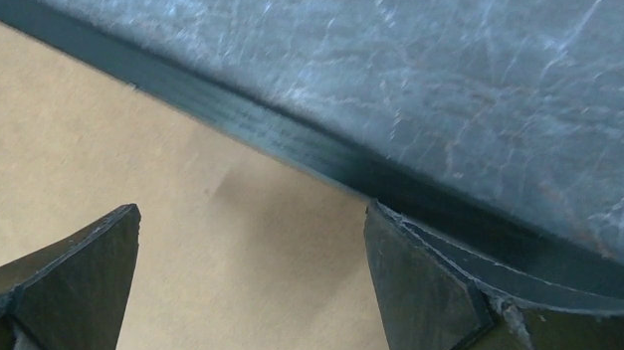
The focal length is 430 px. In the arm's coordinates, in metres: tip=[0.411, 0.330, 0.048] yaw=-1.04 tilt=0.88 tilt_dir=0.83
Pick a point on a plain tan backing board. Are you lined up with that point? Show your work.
Plain tan backing board: at (13, 143)
Spot straight below the gripper: (275, 201)
Gap right in the image ≈ -0.143 m
Gap up in the image ≈ 0.023 m
Image right, in the arm's axes = (cos(yaw), sin(yaw)) = (cos(-1.04), sin(-1.04)) = (0.506, -0.862)
Image up, in the arm's axes = (-sin(yaw), cos(yaw)) = (0.862, 0.506)
Move = gap right · image right + gap up · image up = -0.143 · (0.506, -0.862) + 0.023 · (0.862, 0.506) = (-0.053, 0.135) m
Goal = tip + move = (0.411, 0.330) + (-0.053, 0.135) = (0.358, 0.465) m
Distance to move = √((-0.053)² + 0.135²) = 0.145 m
Lined up (within 0.02 m)? 0.145 ≥ 0.02, so no
